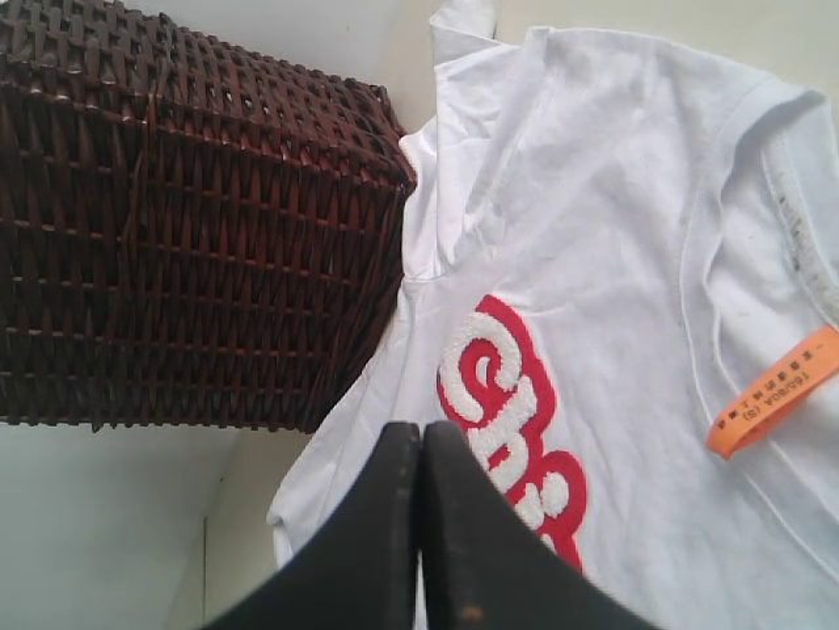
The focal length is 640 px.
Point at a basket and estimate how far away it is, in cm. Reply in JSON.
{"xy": [172, 223], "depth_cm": 43.6}
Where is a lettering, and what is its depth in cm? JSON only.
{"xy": [505, 414], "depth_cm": 35.2}
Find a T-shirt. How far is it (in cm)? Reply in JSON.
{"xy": [616, 223], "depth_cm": 29.8}
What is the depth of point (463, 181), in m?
0.434
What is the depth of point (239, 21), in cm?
62.0
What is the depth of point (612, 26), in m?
0.323
